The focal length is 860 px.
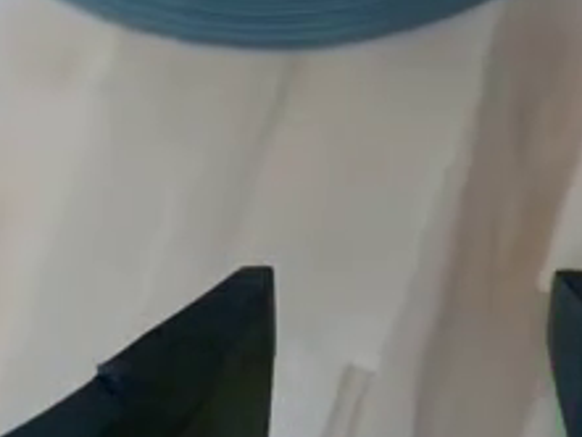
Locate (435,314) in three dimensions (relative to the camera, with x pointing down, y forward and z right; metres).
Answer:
(0.034, 0.308, 0.053)

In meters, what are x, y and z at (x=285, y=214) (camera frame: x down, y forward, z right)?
(-0.002, 0.317, -0.001)

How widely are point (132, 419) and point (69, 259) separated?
10.65 inches

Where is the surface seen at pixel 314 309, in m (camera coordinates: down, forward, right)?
(0.033, 0.315, 0.009)

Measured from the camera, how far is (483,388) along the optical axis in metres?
0.305

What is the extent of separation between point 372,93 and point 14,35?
0.461 feet

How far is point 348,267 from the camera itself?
1.027ft

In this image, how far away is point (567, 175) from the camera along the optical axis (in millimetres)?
299

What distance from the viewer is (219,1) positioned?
0.317 meters

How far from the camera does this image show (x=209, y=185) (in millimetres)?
321

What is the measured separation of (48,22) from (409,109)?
143mm

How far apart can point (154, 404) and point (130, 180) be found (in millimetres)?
261

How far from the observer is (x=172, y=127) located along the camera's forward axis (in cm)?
32.3

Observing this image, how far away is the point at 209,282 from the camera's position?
0.322 metres

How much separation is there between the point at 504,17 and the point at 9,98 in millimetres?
190

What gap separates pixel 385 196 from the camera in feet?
1.018

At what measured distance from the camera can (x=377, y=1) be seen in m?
0.308

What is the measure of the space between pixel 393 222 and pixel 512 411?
7.9 centimetres
